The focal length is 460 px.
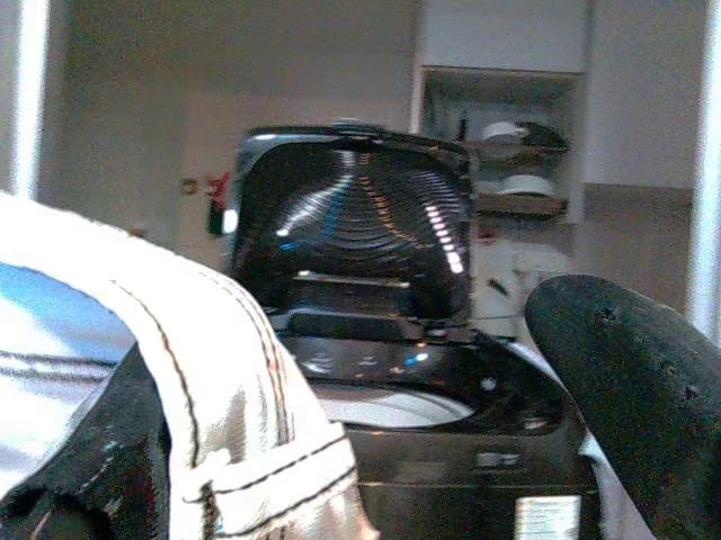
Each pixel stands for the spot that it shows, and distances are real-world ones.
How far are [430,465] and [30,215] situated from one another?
0.40m

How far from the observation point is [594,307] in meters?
0.08

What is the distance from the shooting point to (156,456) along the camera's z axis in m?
0.06

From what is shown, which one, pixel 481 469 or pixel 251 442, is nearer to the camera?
pixel 251 442

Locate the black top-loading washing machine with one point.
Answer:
[394, 383]

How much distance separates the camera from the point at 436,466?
1.353 ft

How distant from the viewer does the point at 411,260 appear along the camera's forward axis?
79.2cm

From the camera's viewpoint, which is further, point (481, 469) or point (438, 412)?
point (438, 412)

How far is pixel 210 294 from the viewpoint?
0.282 ft

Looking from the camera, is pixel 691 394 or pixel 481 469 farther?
pixel 481 469

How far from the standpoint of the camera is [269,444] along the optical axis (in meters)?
0.07

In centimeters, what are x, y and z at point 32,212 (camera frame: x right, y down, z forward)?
(-6.2, -1.0, 8.6)

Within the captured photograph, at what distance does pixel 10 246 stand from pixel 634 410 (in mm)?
109

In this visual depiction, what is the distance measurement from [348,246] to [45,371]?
0.70 meters

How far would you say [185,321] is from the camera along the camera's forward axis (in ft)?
0.25

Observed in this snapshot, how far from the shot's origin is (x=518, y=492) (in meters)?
0.42

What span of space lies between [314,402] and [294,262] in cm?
71.6

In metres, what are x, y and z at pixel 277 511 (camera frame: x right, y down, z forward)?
(-0.012, 0.037, 0.069)
